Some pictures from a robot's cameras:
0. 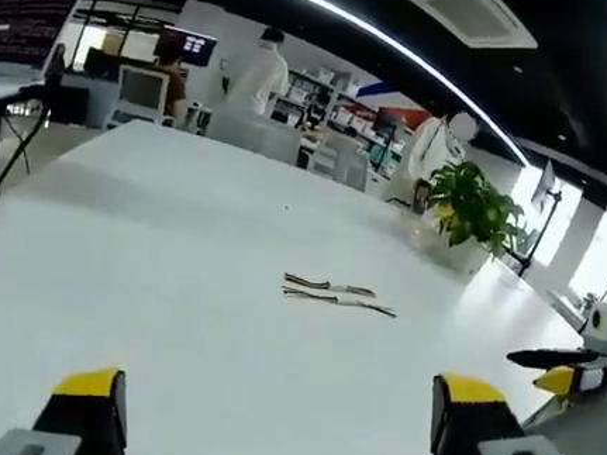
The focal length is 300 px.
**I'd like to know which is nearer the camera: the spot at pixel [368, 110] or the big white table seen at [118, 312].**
The big white table seen at [118, 312].

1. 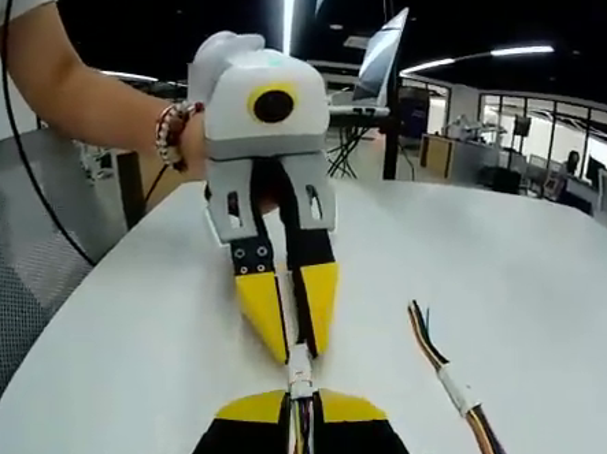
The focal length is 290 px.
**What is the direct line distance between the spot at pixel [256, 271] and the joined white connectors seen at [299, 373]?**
57mm.

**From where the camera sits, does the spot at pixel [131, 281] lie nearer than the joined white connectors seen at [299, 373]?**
No.

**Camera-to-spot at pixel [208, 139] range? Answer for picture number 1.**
164mm.

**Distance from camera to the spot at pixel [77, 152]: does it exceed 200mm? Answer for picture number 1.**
Yes.

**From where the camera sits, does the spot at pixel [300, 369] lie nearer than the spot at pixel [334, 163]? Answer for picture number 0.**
Yes.

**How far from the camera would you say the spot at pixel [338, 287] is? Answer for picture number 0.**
437mm.

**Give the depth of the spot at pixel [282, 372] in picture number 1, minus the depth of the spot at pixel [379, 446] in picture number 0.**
-52mm.

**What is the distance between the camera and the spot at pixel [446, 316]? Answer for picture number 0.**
509mm.

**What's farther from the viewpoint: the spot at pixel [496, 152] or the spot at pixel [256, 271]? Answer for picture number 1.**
The spot at pixel [496, 152].

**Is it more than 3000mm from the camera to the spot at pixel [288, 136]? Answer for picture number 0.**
No.

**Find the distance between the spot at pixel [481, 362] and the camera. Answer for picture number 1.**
145mm.

